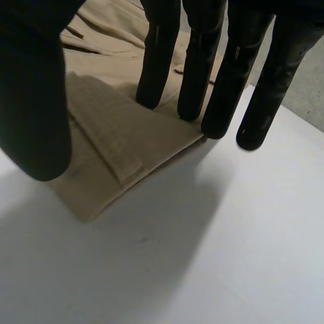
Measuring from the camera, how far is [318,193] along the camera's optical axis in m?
0.400

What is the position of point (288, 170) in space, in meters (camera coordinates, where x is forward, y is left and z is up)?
(0.407, -0.194, -0.014)

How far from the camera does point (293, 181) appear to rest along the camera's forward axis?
392 millimetres

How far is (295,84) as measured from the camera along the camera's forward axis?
0.560 metres

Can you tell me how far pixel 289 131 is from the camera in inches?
19.80

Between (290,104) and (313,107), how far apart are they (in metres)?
0.046

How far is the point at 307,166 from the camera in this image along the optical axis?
44.0 cm

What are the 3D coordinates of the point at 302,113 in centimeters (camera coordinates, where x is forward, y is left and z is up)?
(57.6, -30.6, 10.5)

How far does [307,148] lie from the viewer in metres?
0.485

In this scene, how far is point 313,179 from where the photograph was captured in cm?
42.1

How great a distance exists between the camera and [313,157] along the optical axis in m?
0.471

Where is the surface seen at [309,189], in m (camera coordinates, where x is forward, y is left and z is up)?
(0.398, -0.222, -0.041)

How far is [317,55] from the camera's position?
20.68 inches
